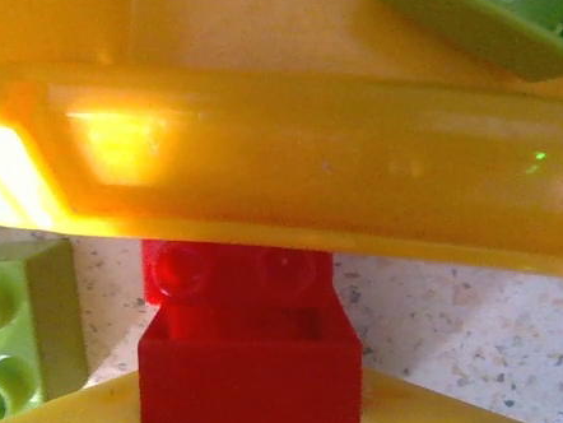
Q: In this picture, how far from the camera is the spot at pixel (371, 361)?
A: The depth is 10.4 centimeters.
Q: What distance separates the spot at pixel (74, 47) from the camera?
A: About 6.7 centimeters.
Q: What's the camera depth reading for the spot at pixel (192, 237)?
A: Around 6.3 centimeters.
